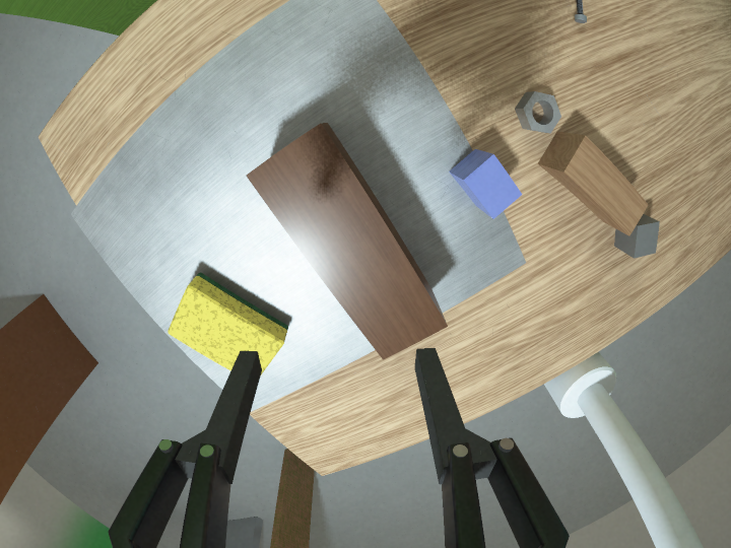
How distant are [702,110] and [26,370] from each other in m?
2.144

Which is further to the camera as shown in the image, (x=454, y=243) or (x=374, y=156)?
(x=454, y=243)

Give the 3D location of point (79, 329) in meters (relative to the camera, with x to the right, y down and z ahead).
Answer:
(-1.450, 0.281, 1.338)

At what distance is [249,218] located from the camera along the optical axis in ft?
0.920

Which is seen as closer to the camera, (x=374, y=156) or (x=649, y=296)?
(x=374, y=156)

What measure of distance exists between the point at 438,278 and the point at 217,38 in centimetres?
28.1

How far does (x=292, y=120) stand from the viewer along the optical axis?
24.8 cm

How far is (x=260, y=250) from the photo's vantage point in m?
0.293

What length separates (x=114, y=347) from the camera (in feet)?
4.542

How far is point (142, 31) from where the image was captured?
8.01 inches

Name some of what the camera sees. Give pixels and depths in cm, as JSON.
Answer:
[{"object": "block", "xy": [348, 240], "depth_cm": 22.7}, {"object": "bolt", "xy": [580, 13], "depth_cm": 20.0}, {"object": "sponge", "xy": [224, 325], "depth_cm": 29.1}, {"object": "nut", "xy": [547, 112], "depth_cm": 24.1}]

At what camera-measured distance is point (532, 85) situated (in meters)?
0.238

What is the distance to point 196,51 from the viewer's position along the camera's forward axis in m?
0.218

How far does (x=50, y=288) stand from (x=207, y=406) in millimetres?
1026

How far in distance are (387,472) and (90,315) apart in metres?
1.804

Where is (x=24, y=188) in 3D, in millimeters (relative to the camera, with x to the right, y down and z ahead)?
(-1566, -394, 1021)

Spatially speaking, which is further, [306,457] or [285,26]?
[306,457]

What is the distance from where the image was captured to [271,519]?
2.082 metres
